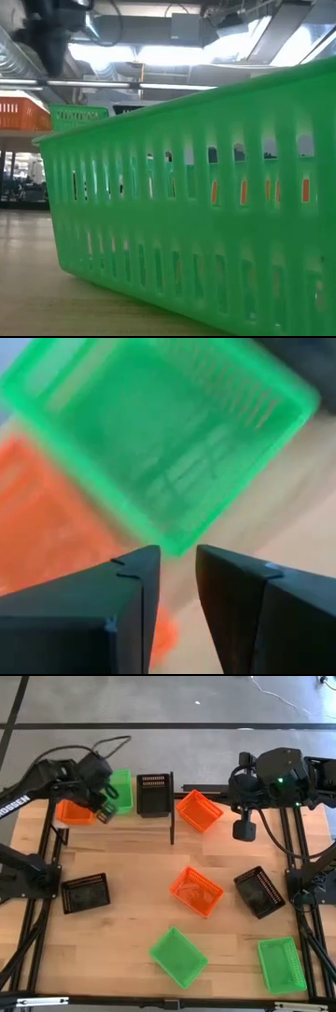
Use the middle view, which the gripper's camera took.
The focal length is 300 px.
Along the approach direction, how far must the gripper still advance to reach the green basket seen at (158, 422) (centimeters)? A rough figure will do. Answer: 14
